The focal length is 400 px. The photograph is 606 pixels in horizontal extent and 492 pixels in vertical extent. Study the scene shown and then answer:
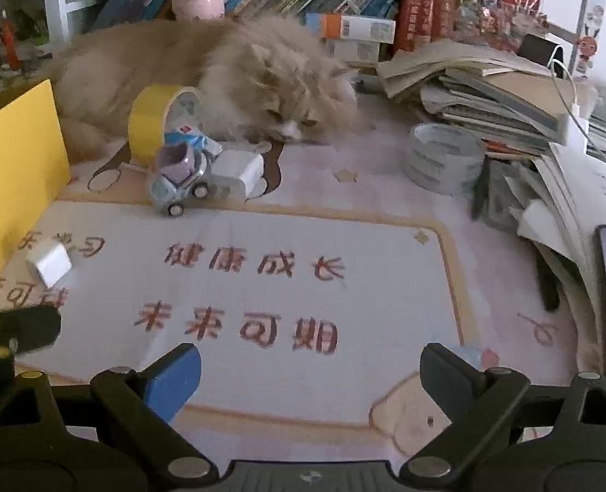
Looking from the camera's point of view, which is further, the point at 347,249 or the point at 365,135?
the point at 365,135

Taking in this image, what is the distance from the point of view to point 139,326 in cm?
25.3

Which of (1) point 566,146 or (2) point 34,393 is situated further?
(1) point 566,146

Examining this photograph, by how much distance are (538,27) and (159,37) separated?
0.613m

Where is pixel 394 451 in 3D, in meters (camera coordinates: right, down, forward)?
(0.049, 0.110, 0.195)

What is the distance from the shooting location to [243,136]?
45.9cm

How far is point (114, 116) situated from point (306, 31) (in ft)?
0.881

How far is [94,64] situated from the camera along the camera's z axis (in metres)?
0.453

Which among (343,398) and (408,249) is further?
(408,249)

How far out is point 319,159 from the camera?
1.422 feet

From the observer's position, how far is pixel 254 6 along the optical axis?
631 mm

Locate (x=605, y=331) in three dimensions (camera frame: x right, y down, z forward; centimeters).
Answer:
(20.0, 5.6, 21.2)

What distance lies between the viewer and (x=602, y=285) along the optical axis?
0.766 ft

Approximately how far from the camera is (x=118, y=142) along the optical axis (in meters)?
0.463

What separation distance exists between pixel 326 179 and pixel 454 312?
0.634 feet

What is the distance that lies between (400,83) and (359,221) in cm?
23.7

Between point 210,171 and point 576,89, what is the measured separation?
1.500ft

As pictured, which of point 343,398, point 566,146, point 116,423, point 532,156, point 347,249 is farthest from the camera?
point 532,156

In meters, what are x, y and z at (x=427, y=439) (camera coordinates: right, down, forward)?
(0.069, 0.107, 0.200)

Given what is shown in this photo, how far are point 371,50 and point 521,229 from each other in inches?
17.28

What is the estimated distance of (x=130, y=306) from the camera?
265 millimetres

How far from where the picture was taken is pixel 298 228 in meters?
0.340

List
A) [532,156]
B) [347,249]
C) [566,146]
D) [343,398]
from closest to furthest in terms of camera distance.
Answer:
1. [343,398]
2. [347,249]
3. [566,146]
4. [532,156]
